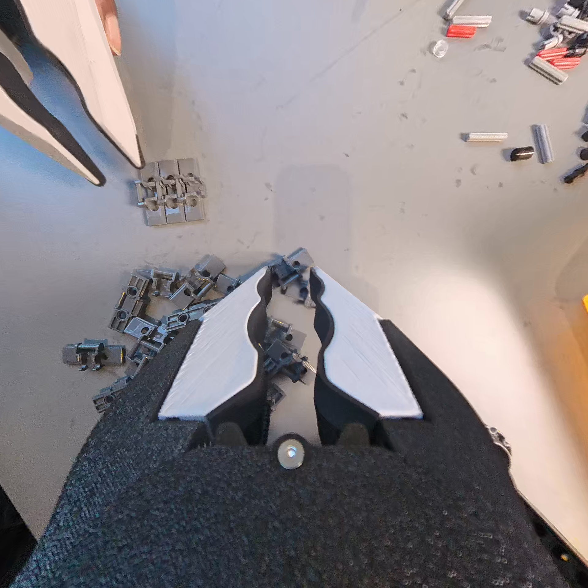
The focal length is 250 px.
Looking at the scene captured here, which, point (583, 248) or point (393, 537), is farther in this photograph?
point (583, 248)

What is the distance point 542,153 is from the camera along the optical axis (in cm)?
15.5

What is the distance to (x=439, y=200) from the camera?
0.16 m

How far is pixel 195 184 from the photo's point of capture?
15.7 centimetres

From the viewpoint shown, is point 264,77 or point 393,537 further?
point 264,77

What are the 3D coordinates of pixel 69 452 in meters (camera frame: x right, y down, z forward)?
(-0.149, 0.105, 0.164)

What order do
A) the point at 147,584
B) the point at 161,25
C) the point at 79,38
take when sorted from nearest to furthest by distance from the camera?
the point at 147,584, the point at 79,38, the point at 161,25

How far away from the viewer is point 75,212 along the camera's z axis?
15.7 centimetres

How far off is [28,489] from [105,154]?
0.23 meters

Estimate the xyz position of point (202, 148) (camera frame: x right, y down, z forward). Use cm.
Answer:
(-5.8, -9.2, 15.6)

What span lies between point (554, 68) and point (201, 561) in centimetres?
27.3

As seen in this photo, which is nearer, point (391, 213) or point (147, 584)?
point (147, 584)

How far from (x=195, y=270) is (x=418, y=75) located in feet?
0.61

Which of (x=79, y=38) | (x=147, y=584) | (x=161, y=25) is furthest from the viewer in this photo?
(x=161, y=25)

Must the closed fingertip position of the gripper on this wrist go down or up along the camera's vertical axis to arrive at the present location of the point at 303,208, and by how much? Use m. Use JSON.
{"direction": "up", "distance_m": 0.041}

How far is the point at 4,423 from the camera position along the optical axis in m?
0.16

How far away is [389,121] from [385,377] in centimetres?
16.1

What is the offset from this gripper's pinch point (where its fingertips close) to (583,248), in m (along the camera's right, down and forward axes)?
(0.188, -0.015, 0.007)

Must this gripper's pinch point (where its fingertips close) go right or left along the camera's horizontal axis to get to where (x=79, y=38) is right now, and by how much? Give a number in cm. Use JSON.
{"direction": "left", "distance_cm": 8.2}

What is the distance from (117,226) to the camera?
15.8 centimetres

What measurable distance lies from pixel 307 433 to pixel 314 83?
0.738 ft

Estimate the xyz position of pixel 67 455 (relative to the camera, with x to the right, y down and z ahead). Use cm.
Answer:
(-15.1, 10.8, 16.4)

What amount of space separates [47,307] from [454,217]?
269 mm

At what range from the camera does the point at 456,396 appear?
0.221ft

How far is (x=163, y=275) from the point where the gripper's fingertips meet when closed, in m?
0.08

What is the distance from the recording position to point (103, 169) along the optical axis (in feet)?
0.51

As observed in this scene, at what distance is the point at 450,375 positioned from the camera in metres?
0.16
